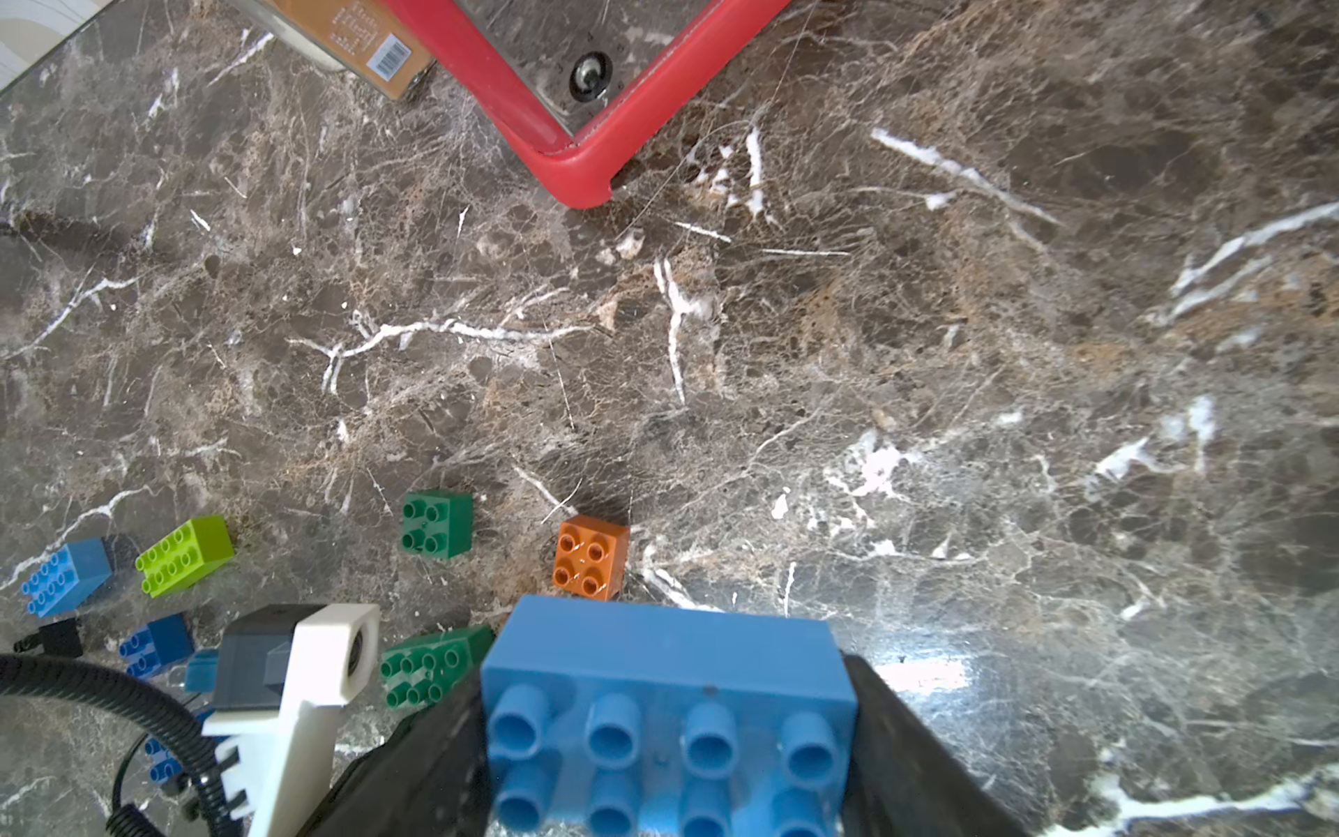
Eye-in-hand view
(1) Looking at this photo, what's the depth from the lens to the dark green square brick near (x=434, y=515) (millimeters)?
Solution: 265 millimeters
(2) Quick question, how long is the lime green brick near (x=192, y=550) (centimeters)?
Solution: 7 centimeters
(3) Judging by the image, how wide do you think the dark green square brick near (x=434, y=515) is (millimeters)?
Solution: 39 millimeters
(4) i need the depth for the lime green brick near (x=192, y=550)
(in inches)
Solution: 13 inches
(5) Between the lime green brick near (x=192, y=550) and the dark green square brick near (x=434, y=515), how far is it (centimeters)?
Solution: 21 centimeters
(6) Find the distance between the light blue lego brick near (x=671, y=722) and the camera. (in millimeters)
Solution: 79 millimeters
